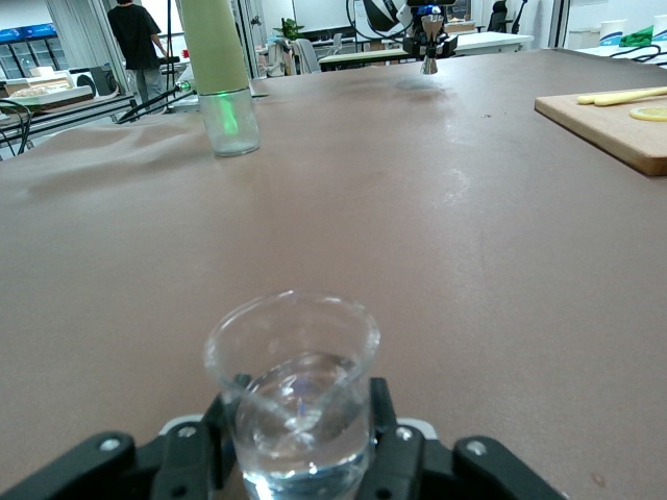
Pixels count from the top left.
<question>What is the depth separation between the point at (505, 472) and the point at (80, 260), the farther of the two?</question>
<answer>0.219 m</answer>
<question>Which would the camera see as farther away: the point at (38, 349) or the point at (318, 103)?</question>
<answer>the point at (318, 103)</answer>
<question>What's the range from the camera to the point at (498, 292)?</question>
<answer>0.223 m</answer>
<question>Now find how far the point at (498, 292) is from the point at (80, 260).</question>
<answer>0.307 m</answer>
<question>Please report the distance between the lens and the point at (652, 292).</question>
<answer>0.209 m</answer>
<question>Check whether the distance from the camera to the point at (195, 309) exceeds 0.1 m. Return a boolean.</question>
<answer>true</answer>
